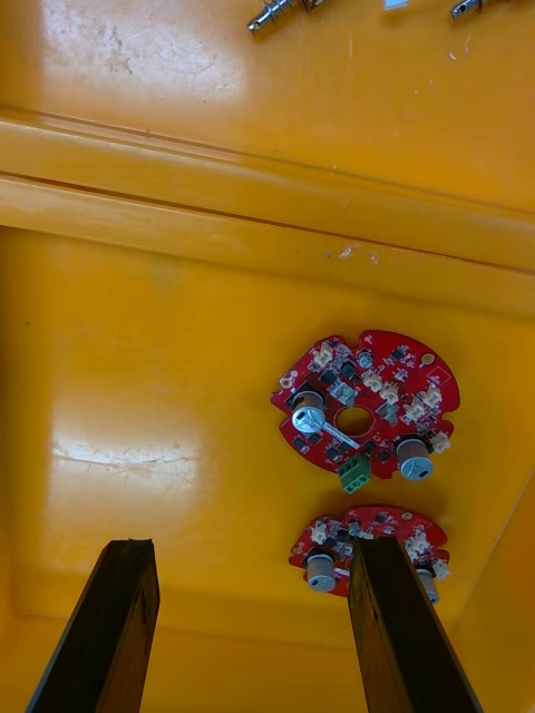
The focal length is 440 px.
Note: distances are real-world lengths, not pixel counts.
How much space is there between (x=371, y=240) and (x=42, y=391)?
186 mm

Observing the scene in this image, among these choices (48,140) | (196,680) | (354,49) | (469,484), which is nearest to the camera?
(48,140)

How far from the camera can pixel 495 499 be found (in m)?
0.260

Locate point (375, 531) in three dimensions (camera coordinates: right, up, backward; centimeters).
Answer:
(6.8, -10.8, -25.2)

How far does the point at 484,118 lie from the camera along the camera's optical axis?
0.185m

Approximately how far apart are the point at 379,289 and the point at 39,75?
164mm

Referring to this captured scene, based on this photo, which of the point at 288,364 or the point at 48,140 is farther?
the point at 288,364

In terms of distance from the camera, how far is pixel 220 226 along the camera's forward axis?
0.138m

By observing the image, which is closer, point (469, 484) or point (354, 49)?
point (354, 49)

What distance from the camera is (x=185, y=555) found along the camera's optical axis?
0.903 ft

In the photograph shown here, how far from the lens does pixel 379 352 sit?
0.209 metres

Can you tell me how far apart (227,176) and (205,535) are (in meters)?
0.217

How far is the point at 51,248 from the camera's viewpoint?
0.205m

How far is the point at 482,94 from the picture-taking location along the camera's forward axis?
0.182m

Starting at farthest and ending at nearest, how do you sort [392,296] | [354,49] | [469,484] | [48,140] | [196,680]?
1. [196,680]
2. [469,484]
3. [392,296]
4. [354,49]
5. [48,140]

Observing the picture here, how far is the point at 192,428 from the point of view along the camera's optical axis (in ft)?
0.788

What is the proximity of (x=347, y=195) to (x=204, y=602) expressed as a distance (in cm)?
27.6

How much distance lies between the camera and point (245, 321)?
21.8 cm

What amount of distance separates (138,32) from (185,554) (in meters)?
0.277

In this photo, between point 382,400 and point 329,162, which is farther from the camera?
point 382,400

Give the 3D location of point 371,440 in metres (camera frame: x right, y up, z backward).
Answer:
(0.062, -0.051, -0.236)

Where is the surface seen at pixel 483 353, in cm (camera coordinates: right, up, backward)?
(11.7, -0.4, -22.5)

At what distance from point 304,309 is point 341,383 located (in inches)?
1.64
